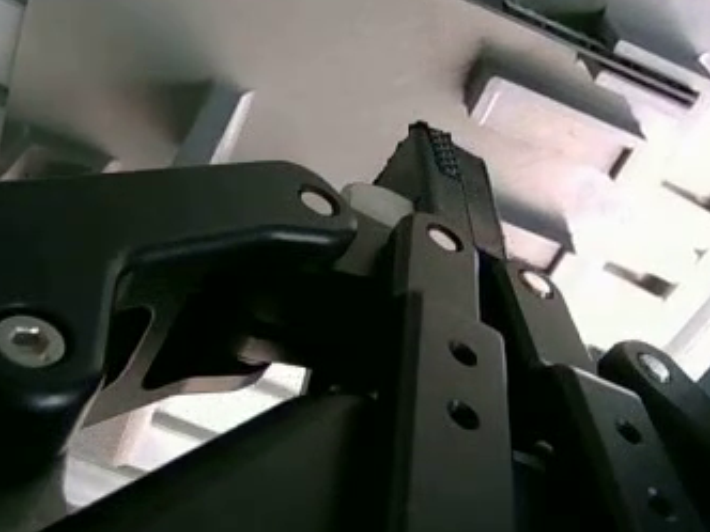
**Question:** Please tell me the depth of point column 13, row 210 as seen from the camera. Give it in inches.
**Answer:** About 3.5 inches.

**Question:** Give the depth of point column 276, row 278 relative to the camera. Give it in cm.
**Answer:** About 11.4 centimetres.

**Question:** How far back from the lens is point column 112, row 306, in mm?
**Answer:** About 85 millimetres.

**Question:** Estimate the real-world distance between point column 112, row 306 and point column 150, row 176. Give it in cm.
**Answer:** About 2.6 centimetres.

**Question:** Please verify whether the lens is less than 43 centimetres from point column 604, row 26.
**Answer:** Yes.

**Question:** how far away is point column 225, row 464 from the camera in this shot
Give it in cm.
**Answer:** About 7.8 centimetres.

